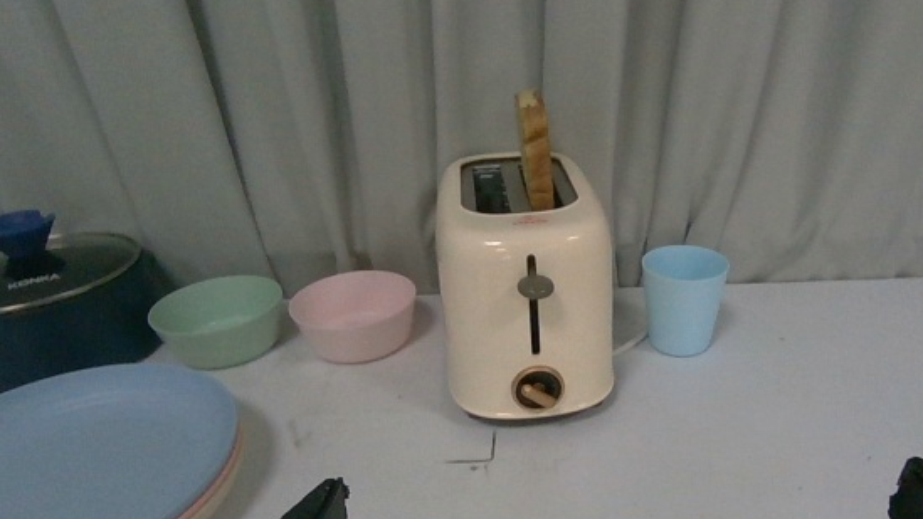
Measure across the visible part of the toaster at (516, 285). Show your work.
Physical size ≈ 12.3 cm
Edge pixels: (441, 289), (611, 282)
Apparent size = √((611 - 441)² + (289 - 282)²) = 170 px
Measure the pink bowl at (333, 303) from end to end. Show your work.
Physical size ≈ 11.4 cm
Edge pixels: (291, 316), (412, 316)
Apparent size = 412 - 291 = 121 px
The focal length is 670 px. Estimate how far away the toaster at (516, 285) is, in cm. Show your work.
Depth = focal length · physical size / apparent size = 670 · 12.3 / 170 = 48.5 cm
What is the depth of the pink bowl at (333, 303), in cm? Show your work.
Depth = focal length · physical size / apparent size = 670 · 11.4 / 121 = 63.1 cm
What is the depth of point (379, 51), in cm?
57.2
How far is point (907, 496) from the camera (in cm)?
9.7
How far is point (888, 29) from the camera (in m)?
0.576
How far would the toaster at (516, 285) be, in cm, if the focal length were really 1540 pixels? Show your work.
Depth = focal length · physical size / apparent size = 1540 · 12.3 / 170 = 111.4 cm
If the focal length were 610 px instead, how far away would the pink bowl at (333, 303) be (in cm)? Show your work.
Depth = focal length · physical size / apparent size = 610 · 11.4 / 121 = 57.5 cm
